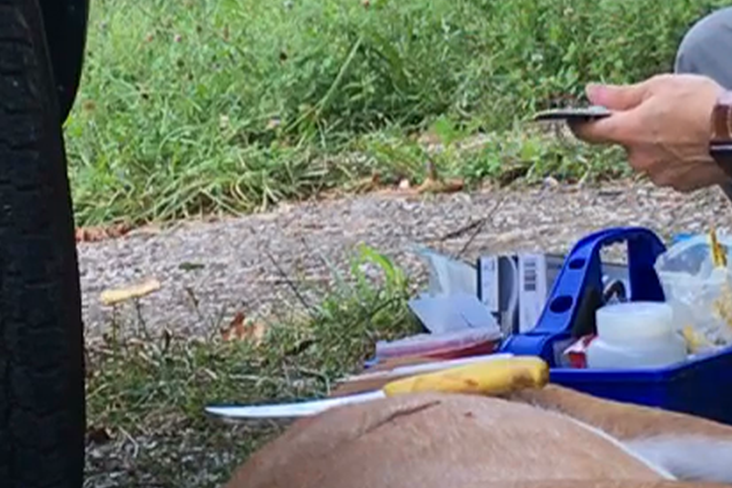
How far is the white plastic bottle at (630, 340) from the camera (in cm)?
335.2
